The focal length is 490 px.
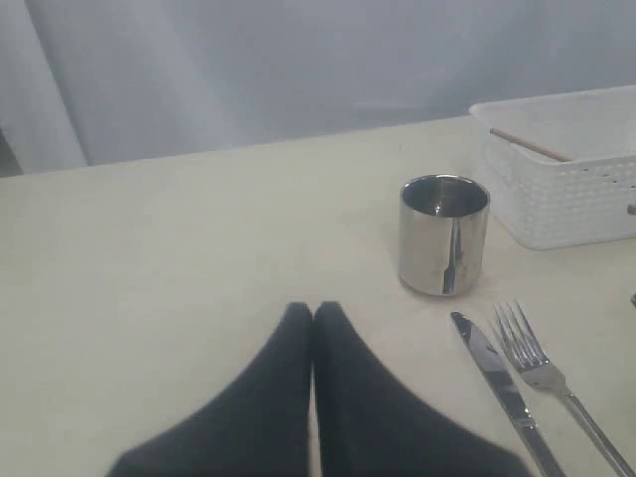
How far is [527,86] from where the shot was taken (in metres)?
0.778

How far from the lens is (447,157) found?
61.9 cm

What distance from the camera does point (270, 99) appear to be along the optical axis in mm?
745

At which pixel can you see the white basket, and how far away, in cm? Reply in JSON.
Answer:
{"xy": [576, 189], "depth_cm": 39.6}

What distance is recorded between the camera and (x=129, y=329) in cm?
40.0

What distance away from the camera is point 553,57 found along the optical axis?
0.755 m

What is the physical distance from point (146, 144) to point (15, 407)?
48.5 cm

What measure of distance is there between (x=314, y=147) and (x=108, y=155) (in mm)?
334

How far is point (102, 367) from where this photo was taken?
1.213ft

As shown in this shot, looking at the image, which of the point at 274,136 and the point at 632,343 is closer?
the point at 632,343

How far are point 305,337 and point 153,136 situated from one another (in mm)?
718

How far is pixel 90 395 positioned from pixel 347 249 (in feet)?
0.788

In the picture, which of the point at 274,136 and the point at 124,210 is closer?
the point at 124,210

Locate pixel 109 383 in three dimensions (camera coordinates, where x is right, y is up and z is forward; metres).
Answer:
(-0.149, -0.120, 0.357)

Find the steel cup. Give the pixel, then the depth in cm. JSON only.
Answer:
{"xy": [444, 234], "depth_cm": 36.1}

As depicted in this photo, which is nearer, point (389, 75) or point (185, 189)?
point (185, 189)

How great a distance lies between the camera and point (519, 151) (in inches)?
16.02

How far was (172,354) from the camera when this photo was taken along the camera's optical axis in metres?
0.373

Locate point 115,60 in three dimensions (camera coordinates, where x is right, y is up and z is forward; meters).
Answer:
(-0.278, 0.217, 0.684)
